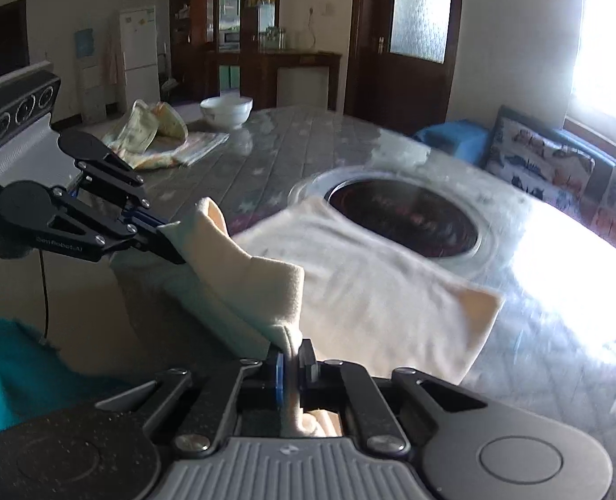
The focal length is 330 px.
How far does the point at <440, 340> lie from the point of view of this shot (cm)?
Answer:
27.8 cm.
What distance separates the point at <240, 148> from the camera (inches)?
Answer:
24.6 in.
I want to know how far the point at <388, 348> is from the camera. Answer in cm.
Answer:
27.1 cm.
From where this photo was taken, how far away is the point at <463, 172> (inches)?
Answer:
25.1 in.
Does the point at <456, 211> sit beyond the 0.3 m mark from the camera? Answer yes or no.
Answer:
Yes.
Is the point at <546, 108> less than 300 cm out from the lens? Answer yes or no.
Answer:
Yes.
